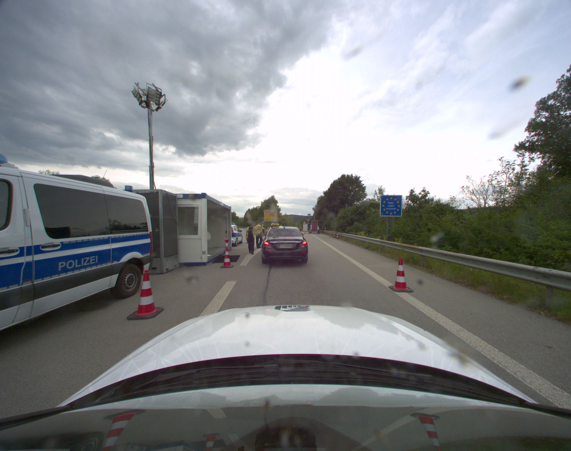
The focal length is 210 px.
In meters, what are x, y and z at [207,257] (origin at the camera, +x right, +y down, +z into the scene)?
(-3.26, 1.32, 8.54)

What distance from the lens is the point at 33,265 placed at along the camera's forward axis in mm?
2801

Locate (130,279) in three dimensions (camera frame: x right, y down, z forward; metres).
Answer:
(-3.39, 1.16, 4.55)

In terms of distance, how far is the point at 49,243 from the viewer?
3036mm

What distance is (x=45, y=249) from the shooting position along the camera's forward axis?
2.99 metres

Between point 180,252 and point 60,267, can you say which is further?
point 180,252

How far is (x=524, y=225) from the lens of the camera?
697 centimetres

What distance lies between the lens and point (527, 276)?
413cm

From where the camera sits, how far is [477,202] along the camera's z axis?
454 inches

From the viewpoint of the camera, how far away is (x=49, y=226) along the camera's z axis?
3064 millimetres

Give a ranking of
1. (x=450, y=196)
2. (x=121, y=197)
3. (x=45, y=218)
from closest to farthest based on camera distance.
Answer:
(x=45, y=218), (x=121, y=197), (x=450, y=196)

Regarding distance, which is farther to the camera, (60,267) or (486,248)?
(486,248)

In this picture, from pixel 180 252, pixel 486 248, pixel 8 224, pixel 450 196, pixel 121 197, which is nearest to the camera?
pixel 8 224

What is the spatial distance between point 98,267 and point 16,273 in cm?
130

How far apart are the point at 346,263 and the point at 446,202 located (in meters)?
11.2

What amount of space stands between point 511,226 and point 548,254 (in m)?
2.06

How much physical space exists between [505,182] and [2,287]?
16.1m

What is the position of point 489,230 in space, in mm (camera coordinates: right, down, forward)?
(7420, 214, 7913)

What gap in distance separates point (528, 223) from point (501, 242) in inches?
53.5

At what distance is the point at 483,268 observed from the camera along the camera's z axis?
16.8 feet

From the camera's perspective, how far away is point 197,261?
8.32 m

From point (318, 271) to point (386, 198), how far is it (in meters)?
10.6

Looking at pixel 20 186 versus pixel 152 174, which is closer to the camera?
pixel 20 186
